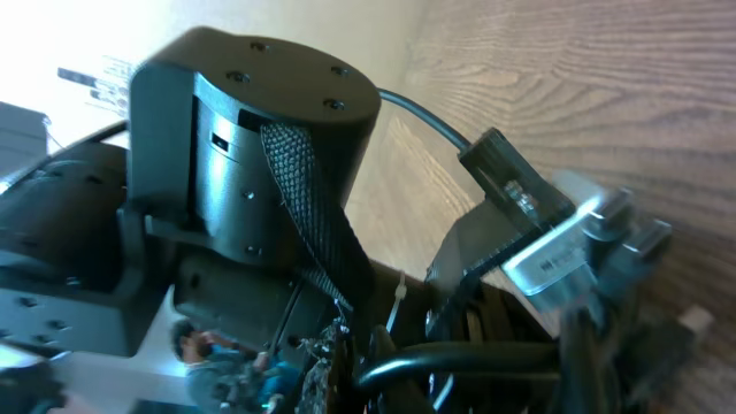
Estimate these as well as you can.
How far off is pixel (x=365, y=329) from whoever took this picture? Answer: 13.8 centimeters.
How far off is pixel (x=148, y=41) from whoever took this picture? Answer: 73.3 centimeters.
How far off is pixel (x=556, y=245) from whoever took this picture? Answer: 11.6 centimeters.
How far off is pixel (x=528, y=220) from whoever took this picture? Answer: 12.2 centimeters.
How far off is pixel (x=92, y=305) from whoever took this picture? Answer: 12.0 centimeters.
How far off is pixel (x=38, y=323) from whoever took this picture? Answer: 12.2 centimeters.
